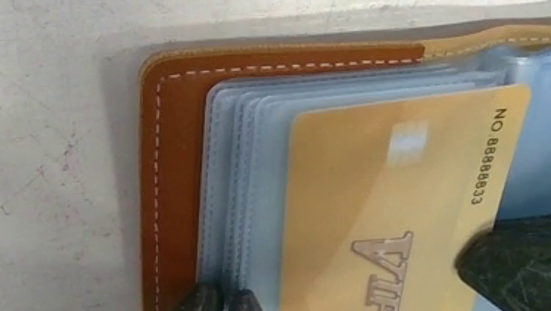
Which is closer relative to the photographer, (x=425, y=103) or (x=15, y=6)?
(x=15, y=6)

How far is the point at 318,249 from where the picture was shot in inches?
5.63

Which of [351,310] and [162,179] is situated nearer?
[162,179]

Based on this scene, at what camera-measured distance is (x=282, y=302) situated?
14.9 centimetres

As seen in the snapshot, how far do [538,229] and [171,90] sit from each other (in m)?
0.09

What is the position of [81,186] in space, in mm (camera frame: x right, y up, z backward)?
(-39, -6, -126)

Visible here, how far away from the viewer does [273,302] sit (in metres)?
0.15

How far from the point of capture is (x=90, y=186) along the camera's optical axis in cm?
12.7

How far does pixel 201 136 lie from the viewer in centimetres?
12.7

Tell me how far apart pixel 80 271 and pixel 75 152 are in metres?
0.03

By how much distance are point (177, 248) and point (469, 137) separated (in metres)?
0.07

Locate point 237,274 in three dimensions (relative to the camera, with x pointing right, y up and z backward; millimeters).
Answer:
(-8, -27, -140)

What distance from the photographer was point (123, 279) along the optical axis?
5.53 inches

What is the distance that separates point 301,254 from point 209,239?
0.02 metres

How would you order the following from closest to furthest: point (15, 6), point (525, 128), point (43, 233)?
point (15, 6) < point (43, 233) < point (525, 128)

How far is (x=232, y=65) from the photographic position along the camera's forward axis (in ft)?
0.41

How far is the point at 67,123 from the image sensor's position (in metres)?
0.12
